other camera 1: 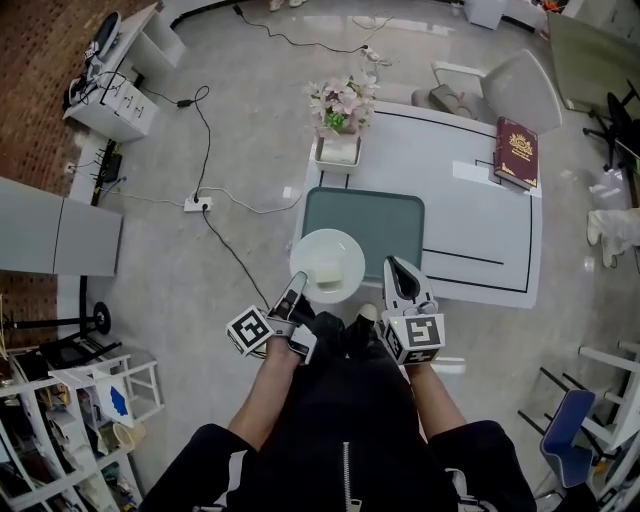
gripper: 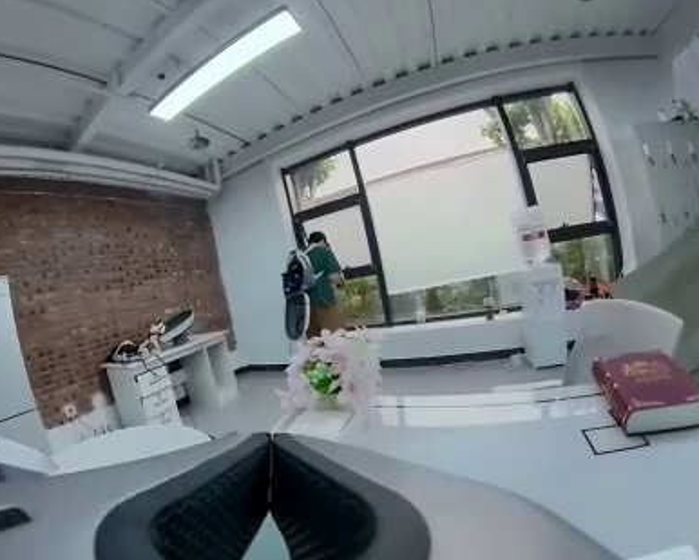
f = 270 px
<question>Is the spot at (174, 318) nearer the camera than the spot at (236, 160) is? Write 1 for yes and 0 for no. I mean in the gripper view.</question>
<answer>1</answer>
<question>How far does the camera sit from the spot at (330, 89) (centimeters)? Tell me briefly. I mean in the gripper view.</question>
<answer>Close to 255 centimeters.</answer>
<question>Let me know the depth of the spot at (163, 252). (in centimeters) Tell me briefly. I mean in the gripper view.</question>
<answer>The depth is 266 centimeters.</answer>
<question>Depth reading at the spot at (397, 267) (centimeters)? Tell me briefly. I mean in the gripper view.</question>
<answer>The spot at (397, 267) sits about 313 centimeters away.</answer>
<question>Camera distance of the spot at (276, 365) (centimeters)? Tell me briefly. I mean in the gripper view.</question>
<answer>Approximately 337 centimeters.</answer>
